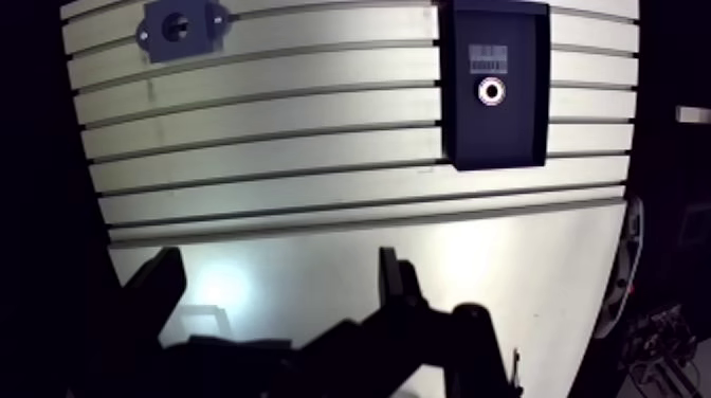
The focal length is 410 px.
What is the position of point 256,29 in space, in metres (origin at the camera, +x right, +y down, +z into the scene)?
(-0.110, -0.209, 0.427)

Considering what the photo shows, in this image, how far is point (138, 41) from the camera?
1.347 feet

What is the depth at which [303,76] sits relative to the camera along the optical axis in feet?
1.491

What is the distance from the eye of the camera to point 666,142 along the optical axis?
1.508 m

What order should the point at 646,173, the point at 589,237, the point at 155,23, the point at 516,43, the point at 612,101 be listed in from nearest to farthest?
the point at 155,23
the point at 516,43
the point at 612,101
the point at 589,237
the point at 646,173

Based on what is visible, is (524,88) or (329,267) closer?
(524,88)

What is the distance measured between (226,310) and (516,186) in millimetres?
451

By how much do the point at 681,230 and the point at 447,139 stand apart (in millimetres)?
2155

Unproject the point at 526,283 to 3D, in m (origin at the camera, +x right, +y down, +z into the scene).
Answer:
(0.271, 0.113, 0.581)

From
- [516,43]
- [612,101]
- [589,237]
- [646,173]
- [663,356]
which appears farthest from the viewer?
[663,356]

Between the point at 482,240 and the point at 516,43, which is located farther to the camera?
the point at 482,240

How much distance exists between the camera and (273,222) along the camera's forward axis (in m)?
0.529

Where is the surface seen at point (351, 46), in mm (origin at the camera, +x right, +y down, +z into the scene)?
(1, -192, 448)

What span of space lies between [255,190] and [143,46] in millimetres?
235

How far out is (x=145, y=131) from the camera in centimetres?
46.7

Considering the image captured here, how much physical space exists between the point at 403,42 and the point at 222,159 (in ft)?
0.864

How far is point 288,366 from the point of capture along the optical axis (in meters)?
0.089

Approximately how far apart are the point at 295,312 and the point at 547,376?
0.508m

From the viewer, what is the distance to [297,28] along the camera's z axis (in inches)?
16.94

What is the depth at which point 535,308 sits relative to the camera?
604 mm

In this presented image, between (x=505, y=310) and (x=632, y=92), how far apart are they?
15.53 inches

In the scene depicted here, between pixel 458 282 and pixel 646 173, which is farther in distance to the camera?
pixel 646 173

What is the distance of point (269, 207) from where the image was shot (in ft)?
1.702
